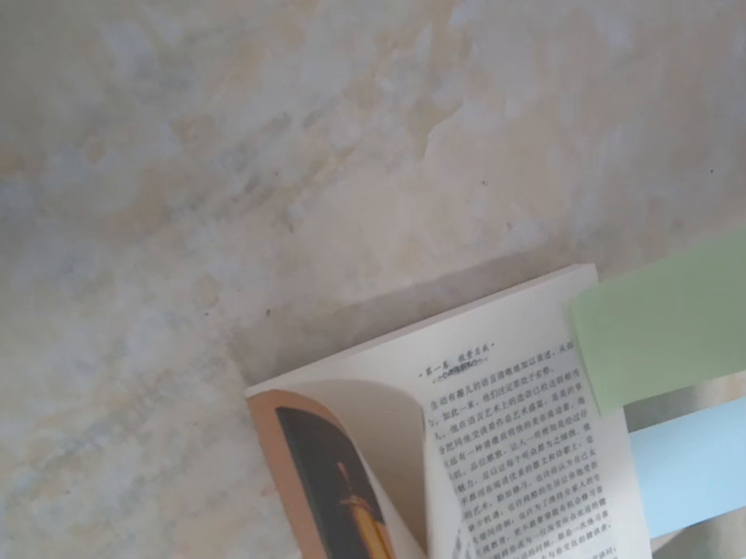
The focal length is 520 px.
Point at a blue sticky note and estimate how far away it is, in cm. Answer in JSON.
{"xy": [695, 469], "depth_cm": 24.6}
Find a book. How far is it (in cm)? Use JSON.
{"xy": [513, 518], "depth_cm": 22.1}
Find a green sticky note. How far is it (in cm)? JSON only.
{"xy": [680, 324], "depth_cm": 20.7}
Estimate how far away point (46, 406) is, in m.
0.164
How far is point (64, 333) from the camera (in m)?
0.163
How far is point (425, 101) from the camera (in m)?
0.194
